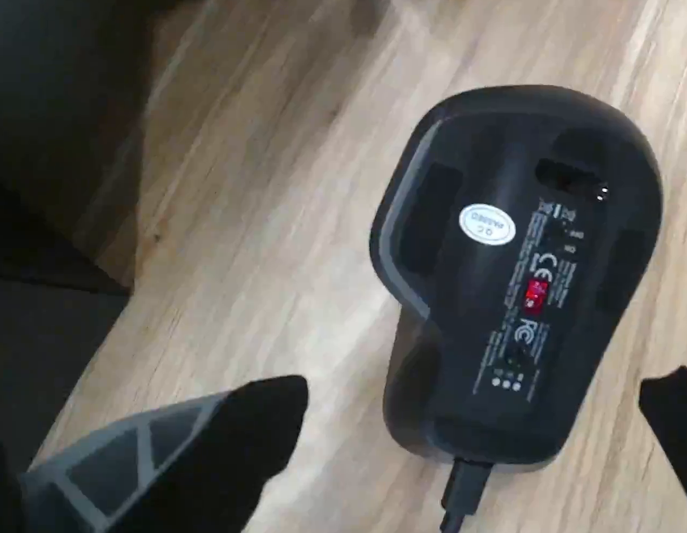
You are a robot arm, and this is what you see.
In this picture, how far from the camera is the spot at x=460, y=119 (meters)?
0.132
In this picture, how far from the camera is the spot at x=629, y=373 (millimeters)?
168
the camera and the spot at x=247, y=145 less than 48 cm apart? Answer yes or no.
yes
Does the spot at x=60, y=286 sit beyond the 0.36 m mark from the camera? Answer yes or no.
no
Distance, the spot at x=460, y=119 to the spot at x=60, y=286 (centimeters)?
12.9
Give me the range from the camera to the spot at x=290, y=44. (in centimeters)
21.0
